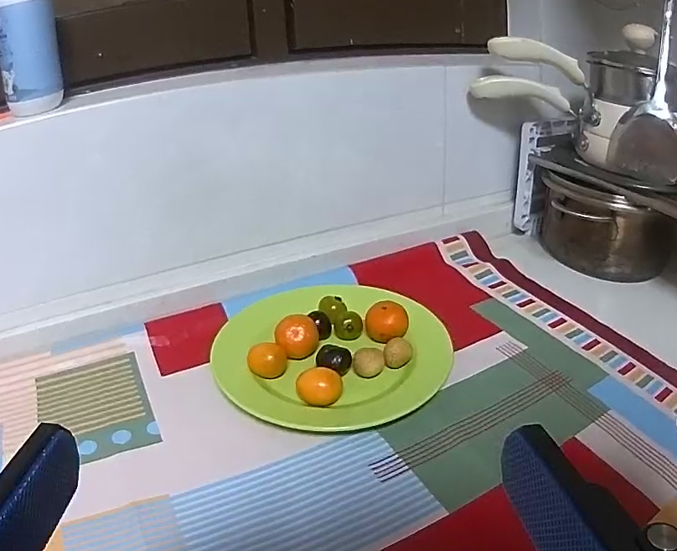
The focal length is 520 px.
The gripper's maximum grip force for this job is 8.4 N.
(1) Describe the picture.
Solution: A gripper's two fingers reach over a counter with a patterned cloth, where a green plate holds orange, dark, green and tan fruits, with cookware stacked at the right.
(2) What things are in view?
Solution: In view are a plate of small fruits, a patterned cloth, pots and pans, a metal spatula, a blue and white container and two gripper fingers.
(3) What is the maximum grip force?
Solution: 8.4 N
(4) What's the depth of pixel (x=69, y=15) in this frame? [cm] Round it.
Solution: 42 cm
(5) Less than 81 cm from the camera: is that where the round lime-green plate near (x=404, y=392) is?
Solution: Yes
(6) Please report the distance between the lens and pixel (x=668, y=67). [cm] Round it.
Solution: 48 cm
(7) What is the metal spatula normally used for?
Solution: It is normally used for turning and stirring food while cooking.
